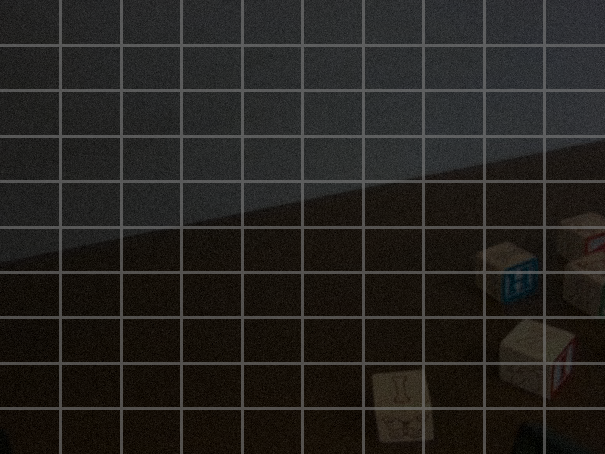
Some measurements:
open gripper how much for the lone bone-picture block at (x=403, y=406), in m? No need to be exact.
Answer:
0.03 m.
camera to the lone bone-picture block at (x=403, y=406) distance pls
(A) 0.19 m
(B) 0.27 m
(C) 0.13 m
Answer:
B
